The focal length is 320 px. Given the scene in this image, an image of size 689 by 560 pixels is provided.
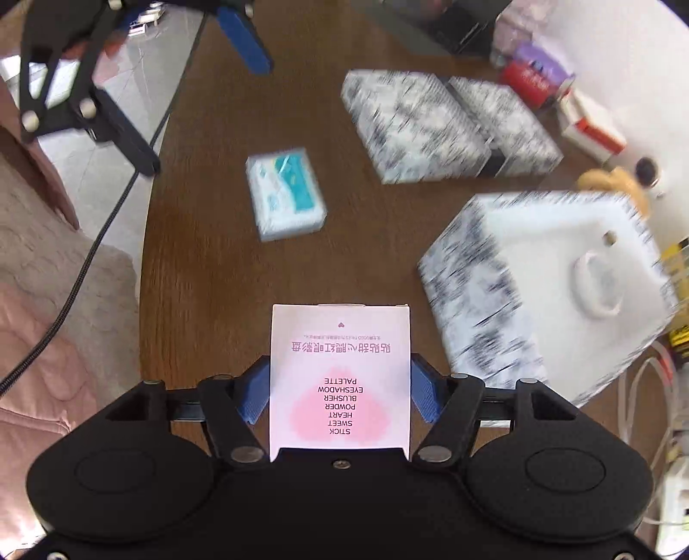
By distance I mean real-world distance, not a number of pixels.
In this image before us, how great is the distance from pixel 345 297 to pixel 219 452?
0.601 ft

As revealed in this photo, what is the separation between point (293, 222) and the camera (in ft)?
0.806

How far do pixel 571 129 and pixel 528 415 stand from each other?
1.874ft

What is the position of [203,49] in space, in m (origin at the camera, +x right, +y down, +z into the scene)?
(-0.185, -0.369, 0.365)

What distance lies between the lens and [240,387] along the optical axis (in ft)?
0.335

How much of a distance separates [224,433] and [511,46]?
831mm

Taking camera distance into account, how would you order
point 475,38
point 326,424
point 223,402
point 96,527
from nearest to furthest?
point 96,527, point 223,402, point 326,424, point 475,38

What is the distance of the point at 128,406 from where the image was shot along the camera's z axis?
7.6cm

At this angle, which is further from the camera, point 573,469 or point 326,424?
point 326,424

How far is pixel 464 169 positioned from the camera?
0.974 feet

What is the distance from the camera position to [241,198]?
0.260 metres

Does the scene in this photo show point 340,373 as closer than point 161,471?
No

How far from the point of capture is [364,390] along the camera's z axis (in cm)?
13.4

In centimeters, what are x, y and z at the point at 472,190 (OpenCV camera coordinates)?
(14.7, -10.6, 29.6)

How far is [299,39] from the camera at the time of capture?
393mm

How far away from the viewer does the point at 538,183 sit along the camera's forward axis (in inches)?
12.62

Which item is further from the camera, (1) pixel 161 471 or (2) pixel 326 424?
(2) pixel 326 424

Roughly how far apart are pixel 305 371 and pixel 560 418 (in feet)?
0.329

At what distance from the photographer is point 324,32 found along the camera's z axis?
0.412 m

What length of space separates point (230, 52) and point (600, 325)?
1.893 feet

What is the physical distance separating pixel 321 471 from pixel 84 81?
6.95 inches

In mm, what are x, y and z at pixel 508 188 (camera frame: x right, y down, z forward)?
(200, -117, 307)

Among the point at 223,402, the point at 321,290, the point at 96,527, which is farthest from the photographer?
the point at 321,290
